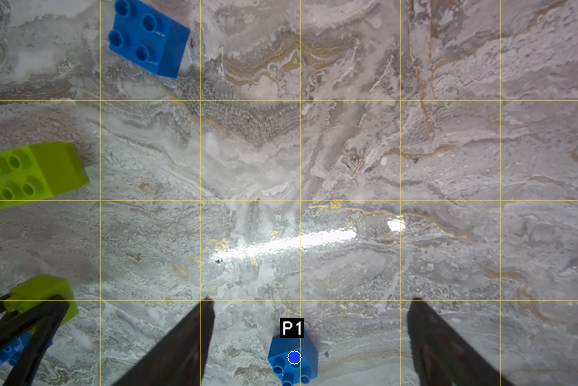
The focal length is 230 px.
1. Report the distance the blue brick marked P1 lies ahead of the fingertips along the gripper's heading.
4.5 centimeters.
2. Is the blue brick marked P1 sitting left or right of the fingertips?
Left.
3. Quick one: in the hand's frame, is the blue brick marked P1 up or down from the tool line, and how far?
Down 11.4 centimeters.
